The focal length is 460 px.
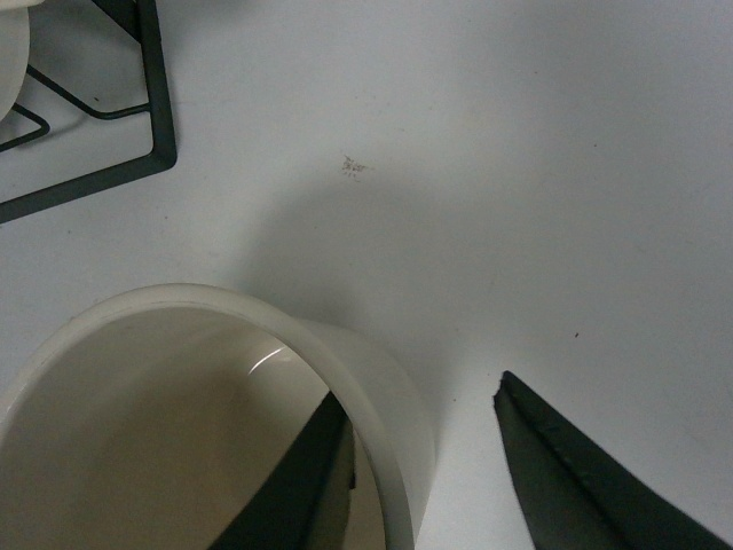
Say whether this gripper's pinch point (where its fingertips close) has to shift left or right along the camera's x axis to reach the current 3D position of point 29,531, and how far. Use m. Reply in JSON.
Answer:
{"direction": "left", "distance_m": 0.082}

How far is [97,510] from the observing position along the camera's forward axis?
0.382ft

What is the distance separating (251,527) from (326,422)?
2.3 centimetres

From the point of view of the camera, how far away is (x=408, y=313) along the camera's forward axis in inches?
6.65

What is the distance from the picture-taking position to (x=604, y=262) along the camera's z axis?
0.514 ft

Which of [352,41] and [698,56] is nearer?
[698,56]

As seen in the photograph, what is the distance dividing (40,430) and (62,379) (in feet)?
0.04

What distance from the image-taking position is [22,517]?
99 millimetres

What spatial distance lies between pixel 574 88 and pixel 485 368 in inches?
4.25

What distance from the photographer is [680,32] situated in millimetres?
162

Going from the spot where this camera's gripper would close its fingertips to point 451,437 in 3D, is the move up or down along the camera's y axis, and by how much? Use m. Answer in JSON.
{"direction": "down", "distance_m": 0.032}

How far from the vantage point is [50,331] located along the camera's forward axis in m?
0.20

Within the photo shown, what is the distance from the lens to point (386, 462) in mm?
79

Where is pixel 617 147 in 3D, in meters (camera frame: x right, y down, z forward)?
(0.089, -0.047, 0.161)

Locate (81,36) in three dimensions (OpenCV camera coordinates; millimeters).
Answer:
(-140, -120, 221)

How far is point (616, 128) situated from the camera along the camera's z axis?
16.2 cm

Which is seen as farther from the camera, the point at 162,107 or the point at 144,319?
the point at 162,107

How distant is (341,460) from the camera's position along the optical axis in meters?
0.08

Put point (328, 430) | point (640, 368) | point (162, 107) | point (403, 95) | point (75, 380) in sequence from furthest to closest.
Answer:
point (162, 107), point (403, 95), point (640, 368), point (75, 380), point (328, 430)

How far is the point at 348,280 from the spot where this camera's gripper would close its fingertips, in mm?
80

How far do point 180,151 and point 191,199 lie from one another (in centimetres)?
2.4

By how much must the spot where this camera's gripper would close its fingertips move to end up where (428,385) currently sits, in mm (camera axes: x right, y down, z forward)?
(14, 15, 63)

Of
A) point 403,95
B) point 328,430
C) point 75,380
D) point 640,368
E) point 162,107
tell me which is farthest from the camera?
point 162,107

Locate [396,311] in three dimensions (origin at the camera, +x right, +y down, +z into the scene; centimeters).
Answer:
(1.1, 1.1, 17.0)

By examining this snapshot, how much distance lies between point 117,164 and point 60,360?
0.13 m

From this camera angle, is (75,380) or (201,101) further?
(201,101)
